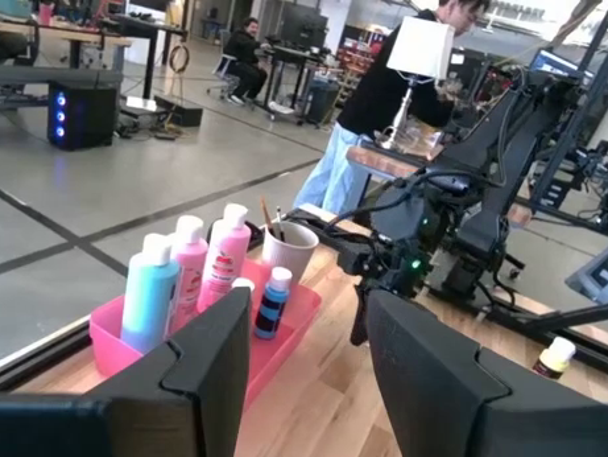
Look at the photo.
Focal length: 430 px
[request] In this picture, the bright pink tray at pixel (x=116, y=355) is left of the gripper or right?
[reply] left
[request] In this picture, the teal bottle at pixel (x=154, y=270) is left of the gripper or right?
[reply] left
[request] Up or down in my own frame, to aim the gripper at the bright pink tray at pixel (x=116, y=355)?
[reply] down
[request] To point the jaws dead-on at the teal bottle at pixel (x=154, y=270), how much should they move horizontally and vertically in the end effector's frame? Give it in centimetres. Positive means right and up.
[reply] (-12.8, -11.6)
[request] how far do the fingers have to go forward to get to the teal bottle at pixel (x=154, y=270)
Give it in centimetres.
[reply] 29.2
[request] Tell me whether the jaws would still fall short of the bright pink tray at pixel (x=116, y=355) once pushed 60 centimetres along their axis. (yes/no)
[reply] no
